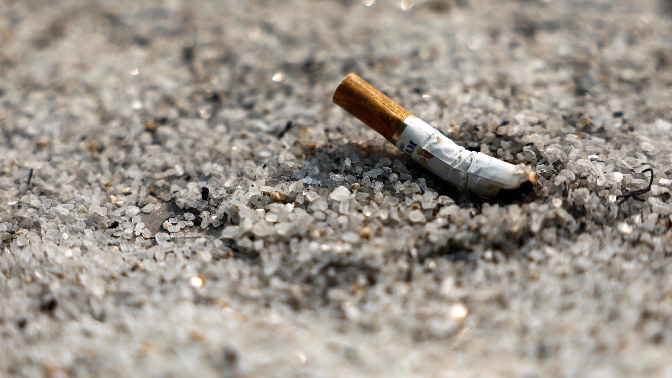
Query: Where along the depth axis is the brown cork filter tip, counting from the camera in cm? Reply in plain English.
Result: It's roughly 12.6 cm from the lens.
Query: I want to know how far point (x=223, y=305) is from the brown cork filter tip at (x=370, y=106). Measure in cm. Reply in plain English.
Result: roughly 5.9 cm
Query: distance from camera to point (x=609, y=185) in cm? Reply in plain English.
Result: I'd say 11.6 cm.
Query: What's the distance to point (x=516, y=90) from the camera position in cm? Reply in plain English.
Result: I'd estimate 15.2 cm.
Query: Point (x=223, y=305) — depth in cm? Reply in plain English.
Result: The depth is 10.4 cm.
